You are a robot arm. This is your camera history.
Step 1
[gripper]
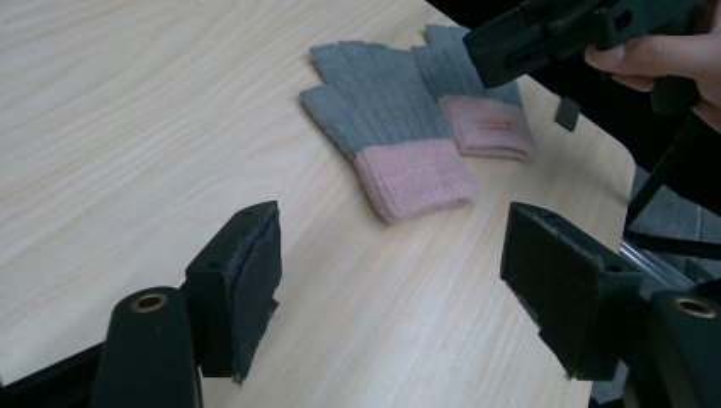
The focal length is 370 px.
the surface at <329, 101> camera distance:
0.26 m.
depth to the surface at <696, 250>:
1.12 m.
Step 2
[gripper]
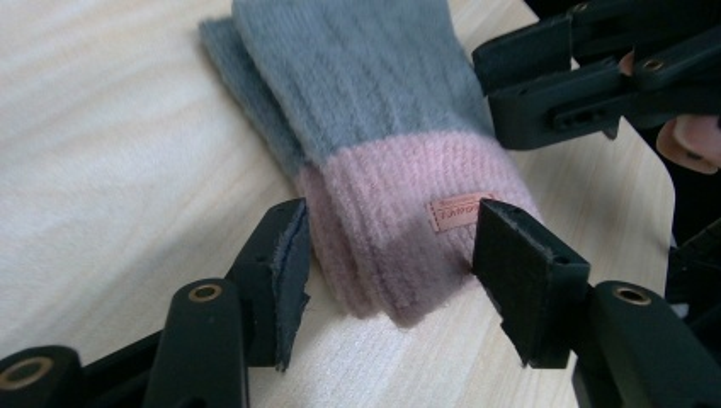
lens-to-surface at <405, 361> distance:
0.13 m.
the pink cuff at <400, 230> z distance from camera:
0.11 m.
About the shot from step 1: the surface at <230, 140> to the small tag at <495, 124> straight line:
0.20 m.
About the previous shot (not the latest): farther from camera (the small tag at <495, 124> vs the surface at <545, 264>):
The small tag at <495, 124>.
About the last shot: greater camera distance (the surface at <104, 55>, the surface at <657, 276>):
The surface at <657, 276>.
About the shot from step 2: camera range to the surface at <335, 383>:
0.12 m.
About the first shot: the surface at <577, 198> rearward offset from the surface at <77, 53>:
0.08 m.
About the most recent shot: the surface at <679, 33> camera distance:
0.15 m.
